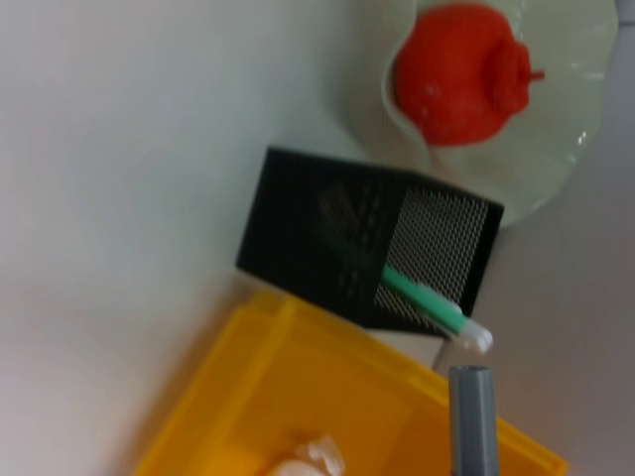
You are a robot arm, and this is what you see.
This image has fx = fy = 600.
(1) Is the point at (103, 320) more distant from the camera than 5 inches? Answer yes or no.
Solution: Yes
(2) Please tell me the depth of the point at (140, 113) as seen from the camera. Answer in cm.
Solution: 28.2 centimeters
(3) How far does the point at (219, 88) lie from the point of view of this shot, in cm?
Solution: 30.4 centimeters
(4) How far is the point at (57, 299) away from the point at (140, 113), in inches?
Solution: 3.7 inches
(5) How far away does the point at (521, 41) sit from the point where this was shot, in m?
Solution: 0.431 meters
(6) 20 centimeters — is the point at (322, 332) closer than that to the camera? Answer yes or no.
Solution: No
